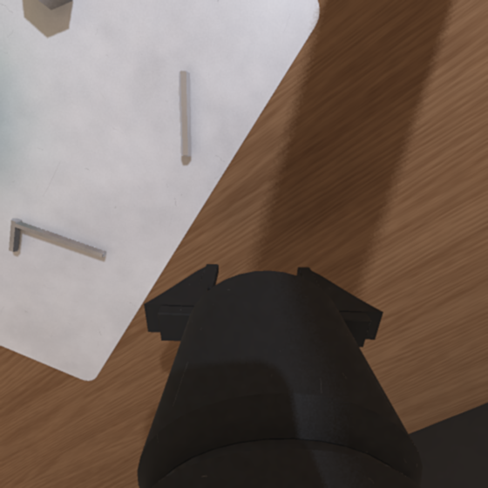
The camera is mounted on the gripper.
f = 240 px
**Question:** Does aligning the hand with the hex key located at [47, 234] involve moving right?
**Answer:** Nope.

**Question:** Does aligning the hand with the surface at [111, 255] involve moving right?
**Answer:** Nope.

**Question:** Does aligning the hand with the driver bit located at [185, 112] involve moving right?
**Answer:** Nope.

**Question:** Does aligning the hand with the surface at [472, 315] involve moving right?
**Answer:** Yep.

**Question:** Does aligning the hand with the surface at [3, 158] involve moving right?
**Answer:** Nope.

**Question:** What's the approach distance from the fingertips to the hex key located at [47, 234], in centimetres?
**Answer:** About 2.8 centimetres.

